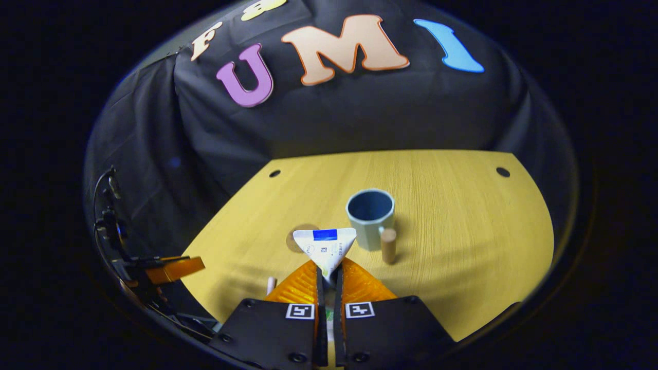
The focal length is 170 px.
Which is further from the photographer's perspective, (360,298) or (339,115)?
(339,115)

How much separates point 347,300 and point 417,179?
437mm

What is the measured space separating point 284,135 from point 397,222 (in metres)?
0.548

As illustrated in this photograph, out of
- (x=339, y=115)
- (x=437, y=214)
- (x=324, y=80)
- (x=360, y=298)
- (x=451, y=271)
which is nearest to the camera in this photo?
(x=360, y=298)

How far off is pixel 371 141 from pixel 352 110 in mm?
144

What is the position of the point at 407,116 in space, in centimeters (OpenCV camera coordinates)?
(25.5, -26.6, 44.3)

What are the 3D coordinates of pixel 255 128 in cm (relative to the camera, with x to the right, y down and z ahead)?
(-31.3, -29.6, 61.0)

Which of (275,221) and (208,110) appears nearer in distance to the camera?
(275,221)

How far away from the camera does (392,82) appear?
375 millimetres

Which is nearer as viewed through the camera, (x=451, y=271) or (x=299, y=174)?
(x=451, y=271)

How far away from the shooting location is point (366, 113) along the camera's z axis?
0.481 metres

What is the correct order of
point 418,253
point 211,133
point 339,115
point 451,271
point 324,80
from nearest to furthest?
1. point 451,271
2. point 418,253
3. point 324,80
4. point 339,115
5. point 211,133

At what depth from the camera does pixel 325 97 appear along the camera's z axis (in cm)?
47.1

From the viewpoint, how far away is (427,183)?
39.6 cm

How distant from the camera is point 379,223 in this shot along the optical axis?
233 millimetres

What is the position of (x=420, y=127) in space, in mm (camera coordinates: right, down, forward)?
(305, -235, 452)

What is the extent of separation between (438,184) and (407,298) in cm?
41.3

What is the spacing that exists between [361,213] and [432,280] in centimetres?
20.2

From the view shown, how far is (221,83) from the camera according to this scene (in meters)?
0.433

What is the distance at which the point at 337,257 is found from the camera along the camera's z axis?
0.107m

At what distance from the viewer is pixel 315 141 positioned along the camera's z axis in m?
0.619

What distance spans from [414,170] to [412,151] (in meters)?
0.135

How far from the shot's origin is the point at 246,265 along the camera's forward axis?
32.8 centimetres
